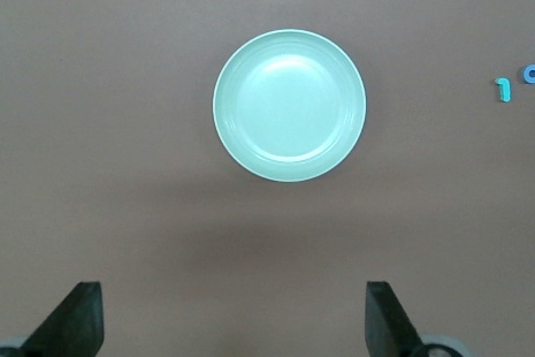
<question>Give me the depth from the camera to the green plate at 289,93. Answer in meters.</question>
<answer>0.59 m</answer>
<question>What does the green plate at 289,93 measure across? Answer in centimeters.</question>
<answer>20 cm</answer>
